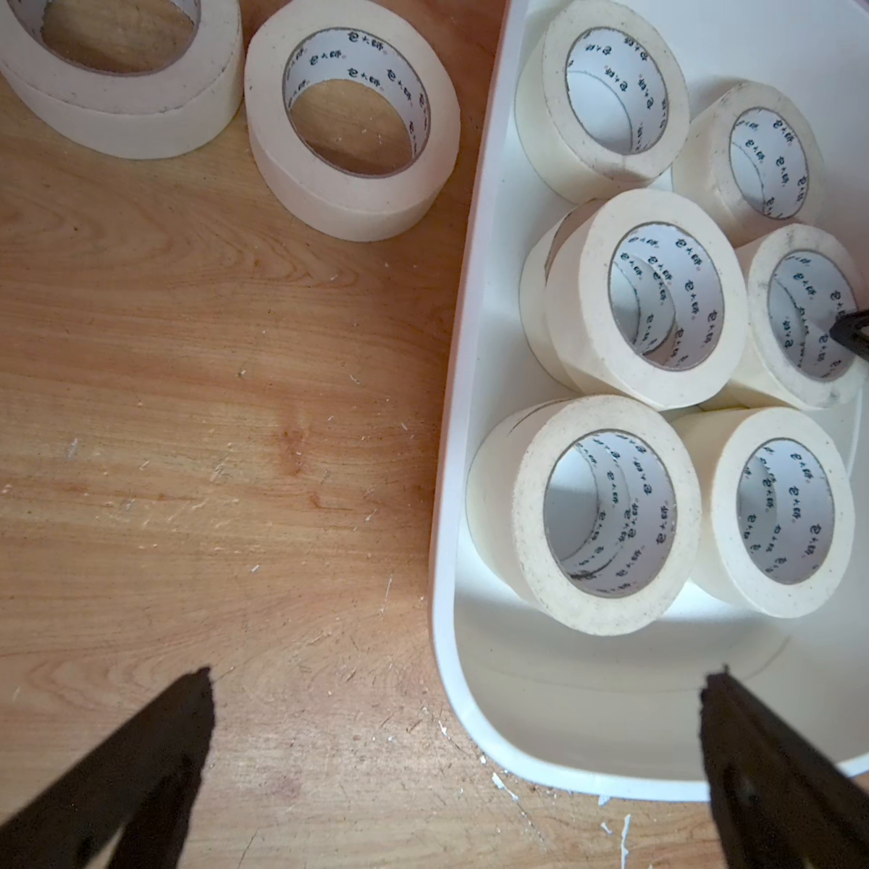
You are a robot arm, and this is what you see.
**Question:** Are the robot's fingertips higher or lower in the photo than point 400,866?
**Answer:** Higher

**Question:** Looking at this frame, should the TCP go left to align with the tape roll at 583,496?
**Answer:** No

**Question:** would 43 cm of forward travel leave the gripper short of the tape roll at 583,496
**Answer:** No

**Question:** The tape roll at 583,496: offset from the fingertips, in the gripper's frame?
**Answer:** Right: 9.1 cm / down: 10.1 cm / forward: 20.8 cm

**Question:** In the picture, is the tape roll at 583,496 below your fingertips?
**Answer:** No

